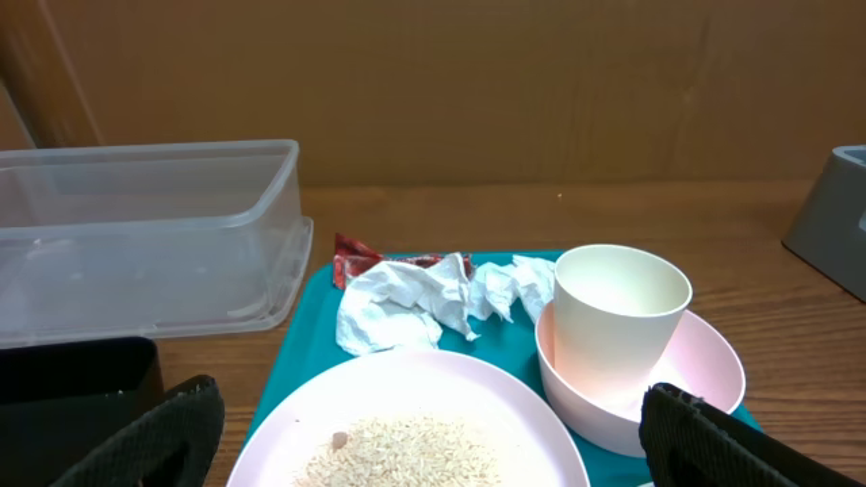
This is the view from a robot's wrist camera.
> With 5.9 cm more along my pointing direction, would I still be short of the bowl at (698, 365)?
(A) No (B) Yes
B
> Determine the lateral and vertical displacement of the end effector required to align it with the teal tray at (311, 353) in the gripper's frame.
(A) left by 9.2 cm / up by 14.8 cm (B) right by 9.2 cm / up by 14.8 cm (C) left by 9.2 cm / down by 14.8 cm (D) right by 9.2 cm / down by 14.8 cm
C
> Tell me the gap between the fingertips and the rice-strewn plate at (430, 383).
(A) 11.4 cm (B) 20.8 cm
B
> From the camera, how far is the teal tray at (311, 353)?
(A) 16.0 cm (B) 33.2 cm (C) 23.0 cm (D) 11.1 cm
B
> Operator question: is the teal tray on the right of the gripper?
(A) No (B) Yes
A
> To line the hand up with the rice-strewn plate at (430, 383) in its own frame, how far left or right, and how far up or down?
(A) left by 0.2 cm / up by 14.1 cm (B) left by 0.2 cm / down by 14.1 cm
B
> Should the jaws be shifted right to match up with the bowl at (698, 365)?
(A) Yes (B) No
A
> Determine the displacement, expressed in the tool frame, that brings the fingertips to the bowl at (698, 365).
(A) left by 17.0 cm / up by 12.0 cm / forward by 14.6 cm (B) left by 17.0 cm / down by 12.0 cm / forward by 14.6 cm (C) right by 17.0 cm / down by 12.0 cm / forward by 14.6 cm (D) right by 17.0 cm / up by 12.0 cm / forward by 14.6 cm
C
